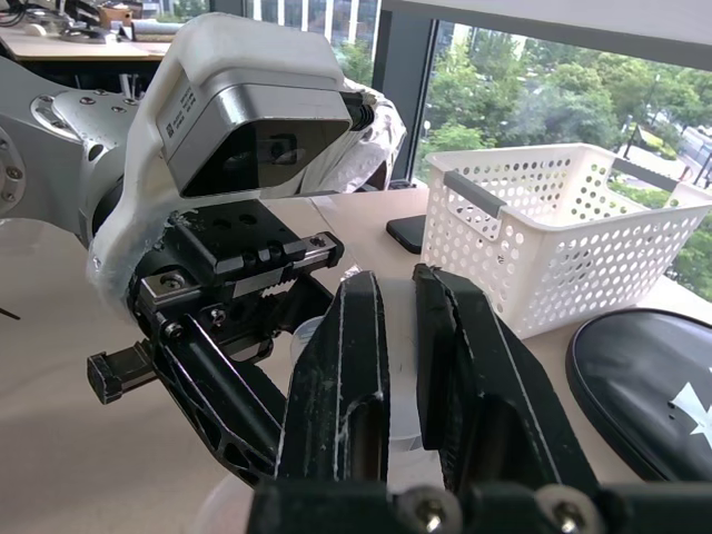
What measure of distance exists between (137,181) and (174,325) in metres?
0.043

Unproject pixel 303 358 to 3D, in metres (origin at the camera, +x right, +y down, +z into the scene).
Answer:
(-0.007, 0.014, 0.069)

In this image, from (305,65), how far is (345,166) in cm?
87.9

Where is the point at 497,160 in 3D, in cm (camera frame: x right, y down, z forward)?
(16.5, -11.9, 47.6)

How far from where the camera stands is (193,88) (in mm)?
104

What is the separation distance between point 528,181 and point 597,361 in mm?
231

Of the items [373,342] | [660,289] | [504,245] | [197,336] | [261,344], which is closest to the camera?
[373,342]

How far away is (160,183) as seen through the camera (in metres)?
0.130

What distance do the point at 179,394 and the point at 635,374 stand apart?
1.142 feet

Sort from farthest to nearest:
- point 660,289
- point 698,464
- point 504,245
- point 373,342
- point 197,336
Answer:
point 660,289 → point 504,245 → point 698,464 → point 197,336 → point 373,342

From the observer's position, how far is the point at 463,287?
8.3cm

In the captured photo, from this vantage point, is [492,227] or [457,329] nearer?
[457,329]

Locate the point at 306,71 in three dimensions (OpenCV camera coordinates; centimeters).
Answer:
(-1.1, -5.1, 11.3)

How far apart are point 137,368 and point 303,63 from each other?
0.432 ft

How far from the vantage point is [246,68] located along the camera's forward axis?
102 millimetres

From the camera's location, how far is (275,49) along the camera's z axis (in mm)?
107

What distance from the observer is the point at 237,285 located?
13.9 cm

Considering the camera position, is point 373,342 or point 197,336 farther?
point 197,336

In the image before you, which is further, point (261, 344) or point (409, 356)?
point (261, 344)

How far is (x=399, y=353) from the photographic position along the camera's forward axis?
0.264 feet

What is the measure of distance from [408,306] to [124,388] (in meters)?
0.137

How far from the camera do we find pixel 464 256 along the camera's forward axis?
0.406 m

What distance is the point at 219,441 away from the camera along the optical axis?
0.117m
